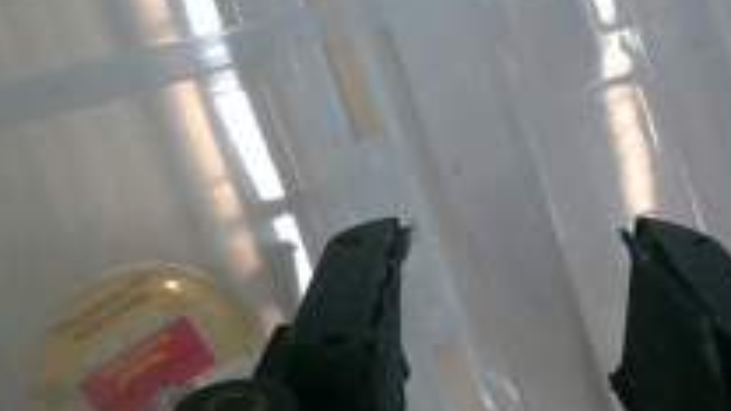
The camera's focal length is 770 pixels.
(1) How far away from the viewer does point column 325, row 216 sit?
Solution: about 27.6 centimeters
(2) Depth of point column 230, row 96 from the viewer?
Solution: about 27.1 centimeters
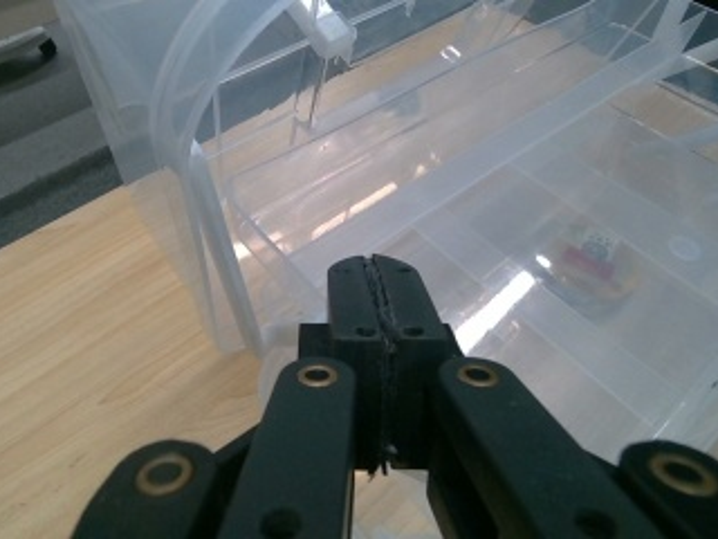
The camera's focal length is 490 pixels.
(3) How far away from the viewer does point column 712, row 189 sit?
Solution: about 46.8 centimeters
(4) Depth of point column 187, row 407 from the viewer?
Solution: about 32.0 centimeters
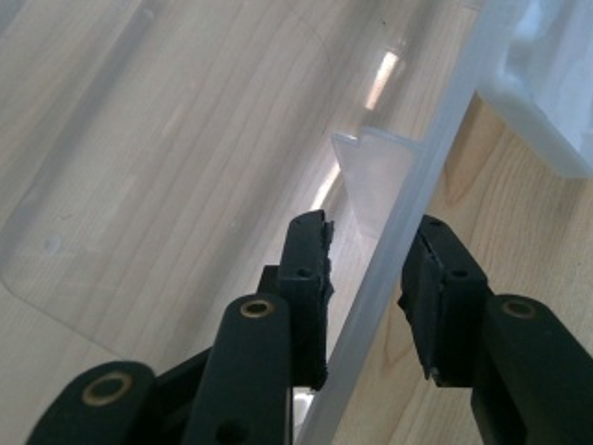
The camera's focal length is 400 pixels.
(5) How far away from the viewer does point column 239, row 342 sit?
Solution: about 6.5 centimeters
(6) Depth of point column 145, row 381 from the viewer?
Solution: about 5.9 centimeters
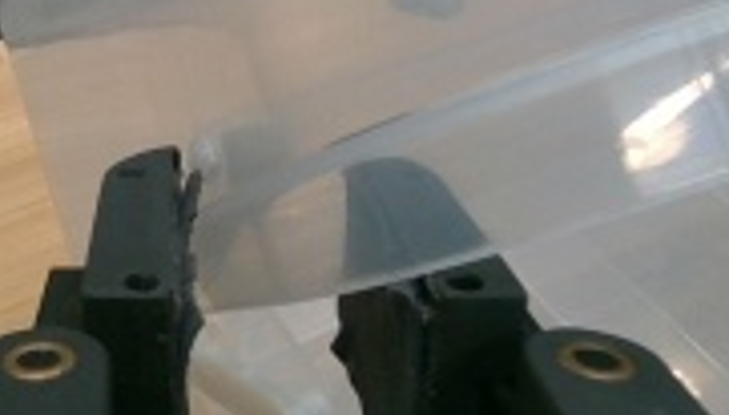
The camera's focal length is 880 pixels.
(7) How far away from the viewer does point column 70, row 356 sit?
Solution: about 6.9 centimeters
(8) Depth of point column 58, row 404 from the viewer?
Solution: about 6.3 centimeters
